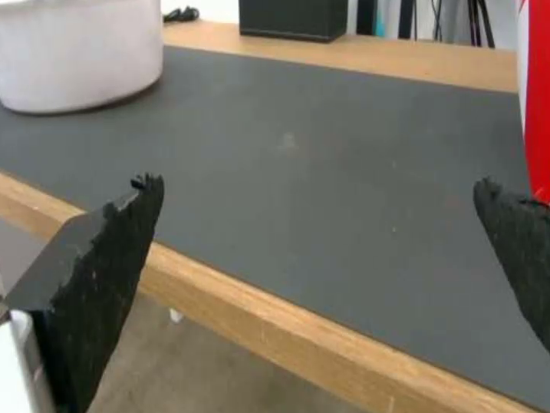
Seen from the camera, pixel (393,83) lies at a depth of 53.0 cm.
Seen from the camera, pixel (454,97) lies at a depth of 48.1 cm.
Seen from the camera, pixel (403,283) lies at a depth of 23.5 cm.
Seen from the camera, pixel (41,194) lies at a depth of 33.3 cm.
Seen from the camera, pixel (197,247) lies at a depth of 27.1 cm.
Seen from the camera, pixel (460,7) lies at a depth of 241.5 cm.
